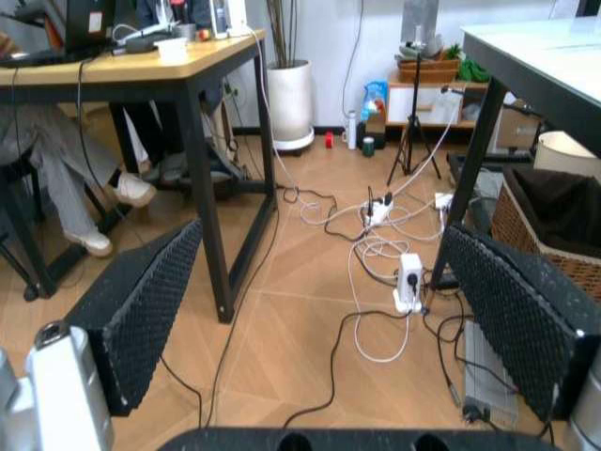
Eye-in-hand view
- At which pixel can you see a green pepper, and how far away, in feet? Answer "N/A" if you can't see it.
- N/A
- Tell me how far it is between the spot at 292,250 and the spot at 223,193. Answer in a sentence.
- In the real scene, the spot at 292,250 and the spot at 223,193 are separated by 2.2ft, point to point.
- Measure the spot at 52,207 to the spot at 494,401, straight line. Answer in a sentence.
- The distance separating the spot at 52,207 and the spot at 494,401 is roughly 8.3ft.
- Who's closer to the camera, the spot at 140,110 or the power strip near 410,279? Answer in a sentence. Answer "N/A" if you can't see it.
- Of the spot at 140,110 and the power strip near 410,279, nearest the camera position is the power strip near 410,279.
